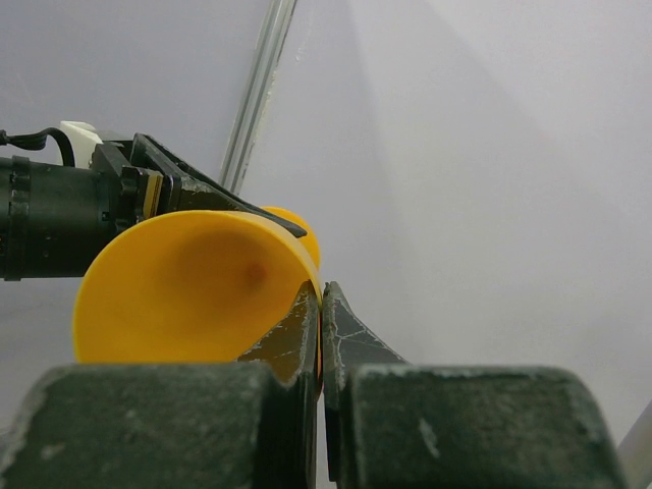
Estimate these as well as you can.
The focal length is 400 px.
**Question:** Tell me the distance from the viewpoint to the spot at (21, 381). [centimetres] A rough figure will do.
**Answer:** 62 centimetres.

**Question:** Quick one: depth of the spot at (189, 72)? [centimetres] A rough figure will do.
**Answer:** 64 centimetres.

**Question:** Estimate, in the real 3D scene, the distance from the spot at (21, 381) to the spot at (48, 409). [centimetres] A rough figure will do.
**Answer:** 77 centimetres.

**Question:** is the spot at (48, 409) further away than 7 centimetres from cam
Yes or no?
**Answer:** No.

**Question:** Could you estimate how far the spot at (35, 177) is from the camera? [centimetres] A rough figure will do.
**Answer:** 18 centimetres.

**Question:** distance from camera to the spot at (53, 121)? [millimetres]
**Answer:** 518 millimetres.

